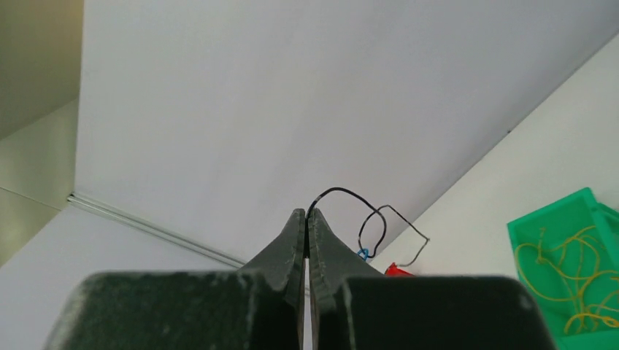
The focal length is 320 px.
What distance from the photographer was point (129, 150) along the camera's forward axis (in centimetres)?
90.4

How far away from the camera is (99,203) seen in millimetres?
1055

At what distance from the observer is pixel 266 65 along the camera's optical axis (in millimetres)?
702

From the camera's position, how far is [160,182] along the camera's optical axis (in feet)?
3.146

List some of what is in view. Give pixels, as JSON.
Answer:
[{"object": "black cable", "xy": [343, 189]}]

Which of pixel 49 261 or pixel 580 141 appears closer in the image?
pixel 580 141

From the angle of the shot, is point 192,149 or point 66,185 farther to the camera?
point 66,185

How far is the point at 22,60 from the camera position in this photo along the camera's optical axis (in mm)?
940

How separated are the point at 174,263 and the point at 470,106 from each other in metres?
0.974

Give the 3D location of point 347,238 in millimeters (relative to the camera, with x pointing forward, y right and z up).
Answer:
(981, 118, -190)

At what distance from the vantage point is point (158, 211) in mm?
1036

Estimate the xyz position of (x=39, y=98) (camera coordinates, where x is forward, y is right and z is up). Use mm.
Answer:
(1014, -881, 260)

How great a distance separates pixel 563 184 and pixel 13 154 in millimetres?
1670

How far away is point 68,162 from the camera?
116.2 cm

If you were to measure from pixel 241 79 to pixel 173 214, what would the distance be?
0.549 m

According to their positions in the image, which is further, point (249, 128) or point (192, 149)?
point (192, 149)

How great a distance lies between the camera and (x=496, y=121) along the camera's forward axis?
2.299 feet

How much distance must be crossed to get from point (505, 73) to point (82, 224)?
1244 millimetres
